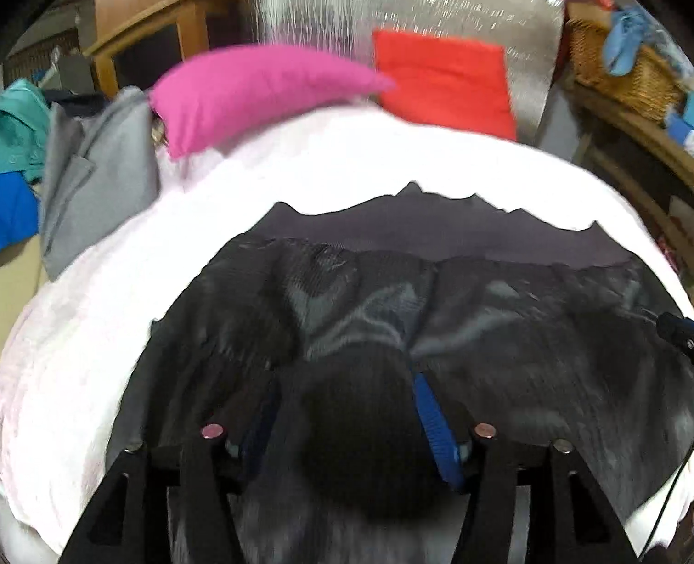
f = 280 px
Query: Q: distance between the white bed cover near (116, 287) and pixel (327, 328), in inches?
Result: about 11.1 in
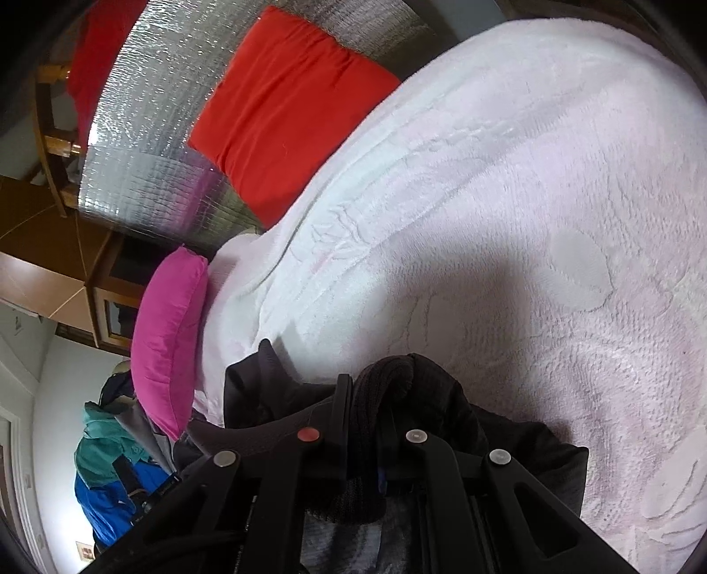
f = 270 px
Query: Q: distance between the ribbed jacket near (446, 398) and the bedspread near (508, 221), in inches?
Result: about 4.4 in
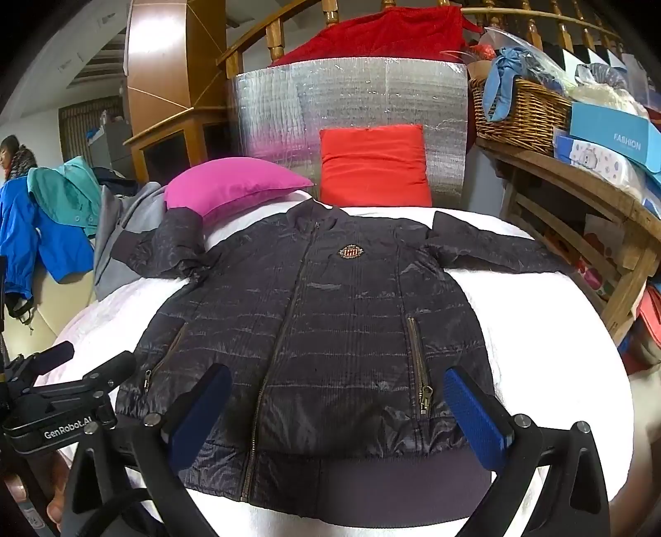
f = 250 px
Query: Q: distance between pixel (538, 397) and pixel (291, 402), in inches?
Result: about 12.0 in
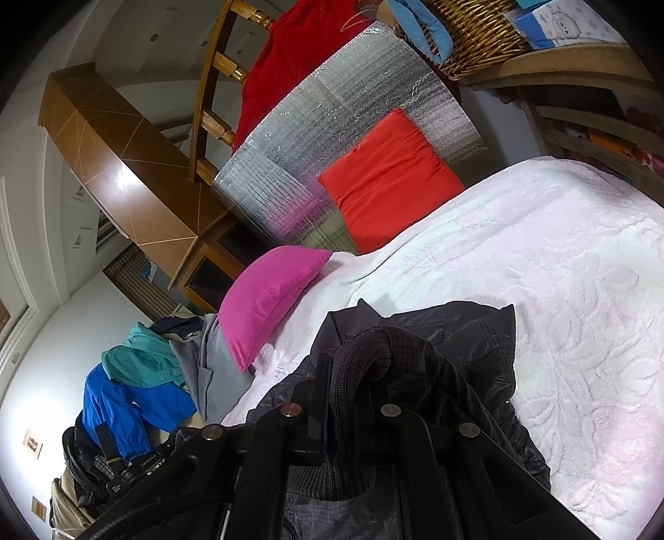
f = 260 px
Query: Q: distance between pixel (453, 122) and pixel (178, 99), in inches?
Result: about 127.1 in
